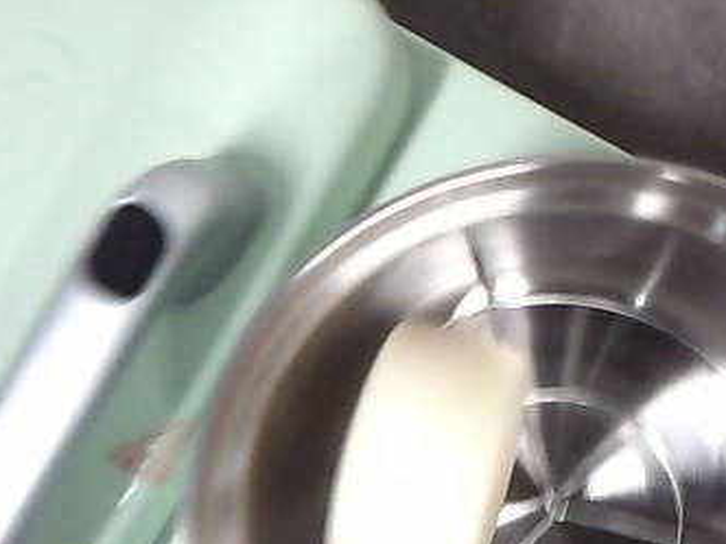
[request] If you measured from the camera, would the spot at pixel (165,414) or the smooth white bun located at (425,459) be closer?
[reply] the smooth white bun located at (425,459)
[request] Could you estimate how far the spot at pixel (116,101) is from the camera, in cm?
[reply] 25.9 centimeters
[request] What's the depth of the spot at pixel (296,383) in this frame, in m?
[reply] 0.200 meters
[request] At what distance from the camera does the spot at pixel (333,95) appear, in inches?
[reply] 10.1 inches
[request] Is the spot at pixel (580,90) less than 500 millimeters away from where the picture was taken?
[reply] yes
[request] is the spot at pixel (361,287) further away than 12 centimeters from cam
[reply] yes
